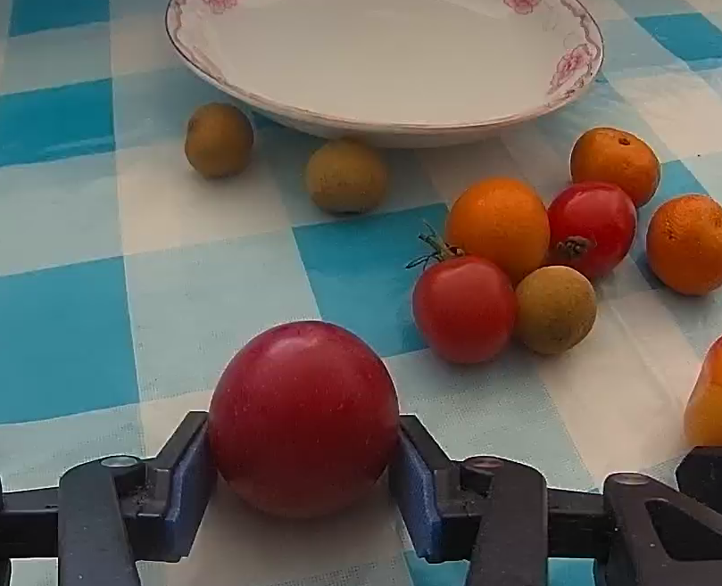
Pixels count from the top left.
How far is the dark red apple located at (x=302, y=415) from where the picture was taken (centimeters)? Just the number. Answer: 12.5
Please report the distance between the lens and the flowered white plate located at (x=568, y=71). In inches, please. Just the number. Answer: 10.0
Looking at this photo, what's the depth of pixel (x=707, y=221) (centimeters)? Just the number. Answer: 19.7
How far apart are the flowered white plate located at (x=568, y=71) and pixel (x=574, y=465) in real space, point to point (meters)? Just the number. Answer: 0.162
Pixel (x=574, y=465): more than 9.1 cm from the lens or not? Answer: Yes
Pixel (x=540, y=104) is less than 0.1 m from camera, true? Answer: No
